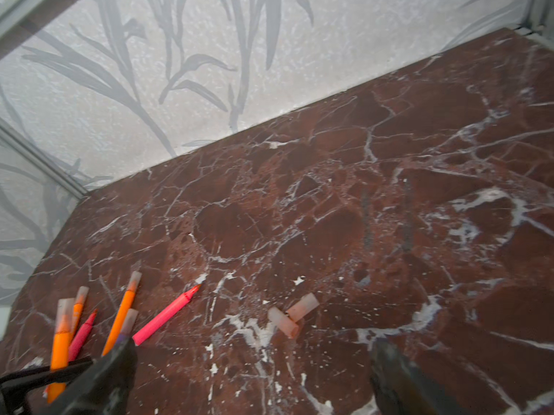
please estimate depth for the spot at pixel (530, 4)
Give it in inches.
19.2 in.
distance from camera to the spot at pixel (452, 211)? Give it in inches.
12.2 in.
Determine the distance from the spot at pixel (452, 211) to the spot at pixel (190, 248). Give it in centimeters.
38.0 cm.
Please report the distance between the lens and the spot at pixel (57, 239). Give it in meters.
0.627 m.
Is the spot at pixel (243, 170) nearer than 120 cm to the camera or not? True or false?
True.
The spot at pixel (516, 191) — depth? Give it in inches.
11.9 in.
